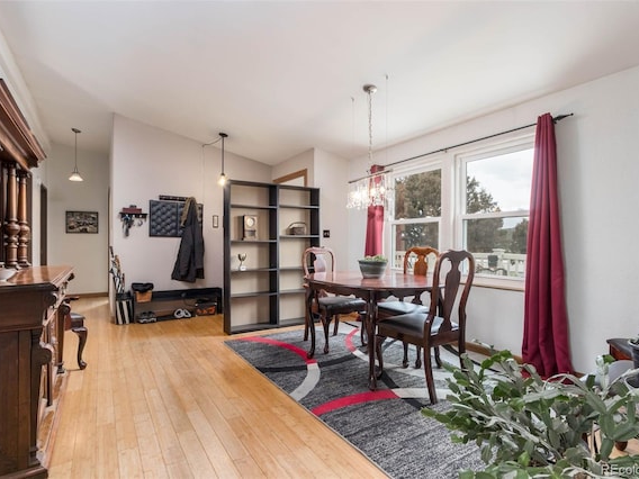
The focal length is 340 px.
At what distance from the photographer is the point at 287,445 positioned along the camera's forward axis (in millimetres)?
1878

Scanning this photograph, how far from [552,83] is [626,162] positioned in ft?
2.65

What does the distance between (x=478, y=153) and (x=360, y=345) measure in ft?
7.68

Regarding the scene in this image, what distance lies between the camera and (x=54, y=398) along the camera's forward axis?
90.1 inches

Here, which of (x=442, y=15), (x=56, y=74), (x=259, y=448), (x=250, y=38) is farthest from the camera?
(x=56, y=74)

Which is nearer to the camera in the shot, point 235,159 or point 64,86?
point 64,86

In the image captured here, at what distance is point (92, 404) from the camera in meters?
2.35

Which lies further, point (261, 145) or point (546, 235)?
point (261, 145)

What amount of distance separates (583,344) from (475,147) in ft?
6.54

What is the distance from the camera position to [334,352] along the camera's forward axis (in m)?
3.41

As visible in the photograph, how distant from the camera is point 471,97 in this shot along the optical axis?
10.2 ft

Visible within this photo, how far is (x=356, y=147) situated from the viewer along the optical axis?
4755 millimetres

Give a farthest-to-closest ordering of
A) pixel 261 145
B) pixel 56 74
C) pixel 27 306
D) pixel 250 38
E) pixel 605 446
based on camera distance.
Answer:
1. pixel 261 145
2. pixel 56 74
3. pixel 250 38
4. pixel 27 306
5. pixel 605 446

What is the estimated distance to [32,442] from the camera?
5.10ft

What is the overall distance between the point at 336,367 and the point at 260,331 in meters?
1.54

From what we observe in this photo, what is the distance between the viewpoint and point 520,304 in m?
3.11

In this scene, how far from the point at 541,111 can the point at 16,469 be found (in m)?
4.13

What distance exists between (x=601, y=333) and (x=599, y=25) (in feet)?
6.89

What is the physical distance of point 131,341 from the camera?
12.8 ft

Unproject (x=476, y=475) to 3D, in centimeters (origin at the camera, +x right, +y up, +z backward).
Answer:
(25, -38, -56)

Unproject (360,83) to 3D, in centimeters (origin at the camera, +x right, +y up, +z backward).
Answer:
(38, 144, -319)

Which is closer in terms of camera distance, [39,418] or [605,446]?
[605,446]

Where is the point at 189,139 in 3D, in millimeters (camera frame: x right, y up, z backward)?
(-2123, 1625, -5582)
